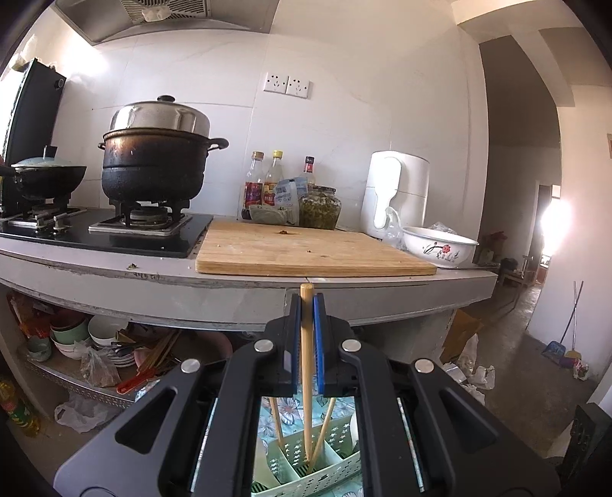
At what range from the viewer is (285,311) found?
0.33 m

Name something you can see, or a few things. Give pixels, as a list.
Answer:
- pale green basket (306, 474)
- bamboo chopstick (306, 367)

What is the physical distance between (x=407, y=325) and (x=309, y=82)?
0.92 meters

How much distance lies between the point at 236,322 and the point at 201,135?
1.260 ft

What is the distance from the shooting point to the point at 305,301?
115 millimetres

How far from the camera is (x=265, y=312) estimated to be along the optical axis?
31.7 cm

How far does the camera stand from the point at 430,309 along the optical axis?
16.72 inches

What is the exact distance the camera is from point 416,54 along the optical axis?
854 mm

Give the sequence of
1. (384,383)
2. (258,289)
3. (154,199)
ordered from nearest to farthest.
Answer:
(384,383) < (258,289) < (154,199)

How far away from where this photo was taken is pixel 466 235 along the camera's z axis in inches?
48.32

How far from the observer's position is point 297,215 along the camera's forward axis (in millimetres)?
708

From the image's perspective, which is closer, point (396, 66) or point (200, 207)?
point (200, 207)

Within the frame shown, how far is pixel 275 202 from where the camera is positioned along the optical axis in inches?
28.79

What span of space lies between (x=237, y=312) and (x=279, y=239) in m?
0.20

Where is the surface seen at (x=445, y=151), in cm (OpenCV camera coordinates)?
(73.9, -49.1, 103.4)

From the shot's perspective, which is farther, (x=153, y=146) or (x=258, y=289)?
(x=153, y=146)

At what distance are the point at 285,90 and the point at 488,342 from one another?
2.32 metres

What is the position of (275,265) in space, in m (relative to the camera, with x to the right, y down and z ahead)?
(-0.044, 0.031, 0.320)
